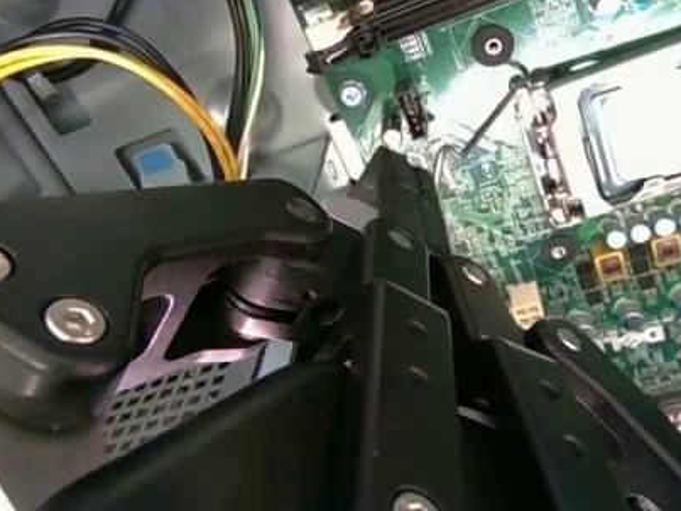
**Question:** Check which of the spot at 328,464 and the cpu at 666,119 is farther from the camera.
**Answer:** the cpu at 666,119

**Question:** how far is it the cpu at 666,119 to the spot at 328,464
**Answer:** 0.16 m

**Question:** How far away from the viewer does the spot at 582,366 sit?
**Answer:** 0.11 m

**Question:** Estimate how far from the lens the spot at 610,202 is.
**Answer:** 0.21 m

**Question:** Tell me the distance from the viewpoint to the spot at 157,474.
**Answer:** 0.06 m

